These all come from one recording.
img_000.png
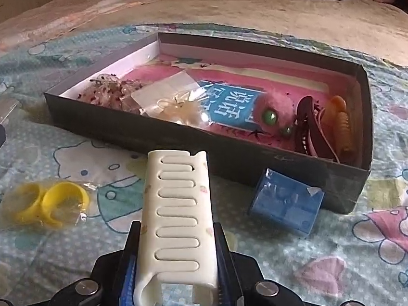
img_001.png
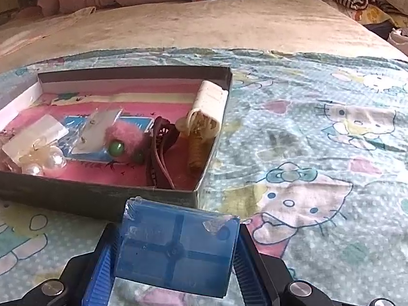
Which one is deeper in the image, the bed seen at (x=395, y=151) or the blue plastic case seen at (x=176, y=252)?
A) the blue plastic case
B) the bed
B

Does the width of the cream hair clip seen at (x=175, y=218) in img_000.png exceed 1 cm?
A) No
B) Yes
B

